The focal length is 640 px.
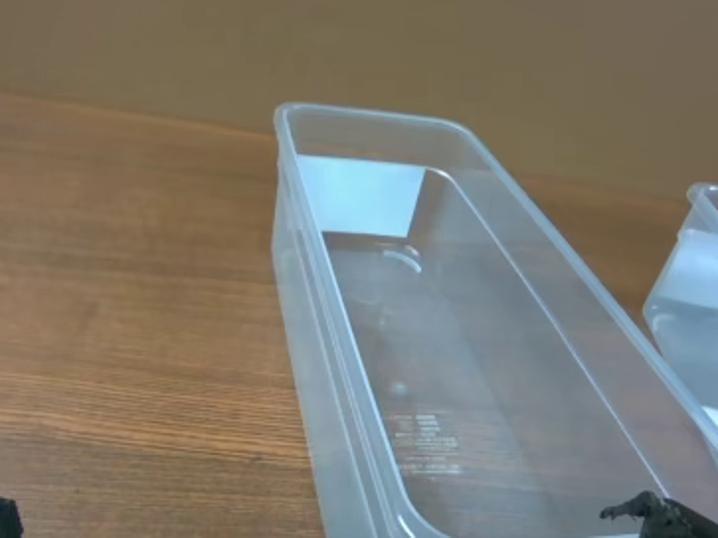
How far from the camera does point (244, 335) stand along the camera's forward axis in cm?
36.6

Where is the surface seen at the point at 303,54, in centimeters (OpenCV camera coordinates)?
(-4.9, -18.8, 57.2)

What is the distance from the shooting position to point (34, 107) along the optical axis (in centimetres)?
55.3

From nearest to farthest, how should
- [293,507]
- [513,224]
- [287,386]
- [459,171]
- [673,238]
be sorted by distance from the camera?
[293,507], [287,386], [513,224], [459,171], [673,238]

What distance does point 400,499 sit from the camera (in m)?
0.183

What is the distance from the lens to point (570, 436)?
1.054ft

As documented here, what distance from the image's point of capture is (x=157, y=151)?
1.751 ft

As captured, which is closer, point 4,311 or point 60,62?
point 4,311

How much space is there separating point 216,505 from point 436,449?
11.4cm

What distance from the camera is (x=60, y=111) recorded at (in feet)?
1.824

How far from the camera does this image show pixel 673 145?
64.0 centimetres

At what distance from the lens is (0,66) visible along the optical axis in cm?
56.0

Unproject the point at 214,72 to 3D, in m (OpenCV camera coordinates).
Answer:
(-0.129, -0.175, 0.577)

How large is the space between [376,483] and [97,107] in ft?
1.664

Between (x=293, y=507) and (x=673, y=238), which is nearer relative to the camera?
(x=293, y=507)

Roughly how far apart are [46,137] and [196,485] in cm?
36.0

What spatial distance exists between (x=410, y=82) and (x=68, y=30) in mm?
300

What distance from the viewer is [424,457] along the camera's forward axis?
1.041ft

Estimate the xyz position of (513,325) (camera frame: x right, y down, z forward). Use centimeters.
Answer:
(8.9, 3.3, 37.3)

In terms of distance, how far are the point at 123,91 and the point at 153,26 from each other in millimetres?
67

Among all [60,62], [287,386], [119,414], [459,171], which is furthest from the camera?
[60,62]

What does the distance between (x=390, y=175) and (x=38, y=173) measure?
0.258 meters

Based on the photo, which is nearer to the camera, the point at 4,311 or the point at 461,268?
the point at 4,311
